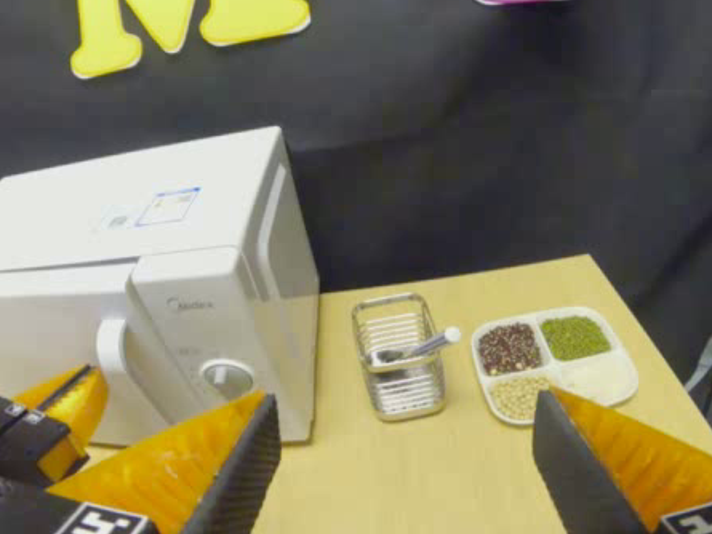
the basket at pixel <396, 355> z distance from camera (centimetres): 54
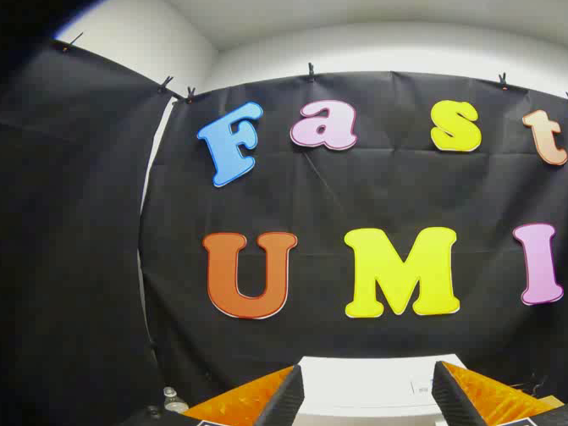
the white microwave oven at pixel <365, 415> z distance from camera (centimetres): 29
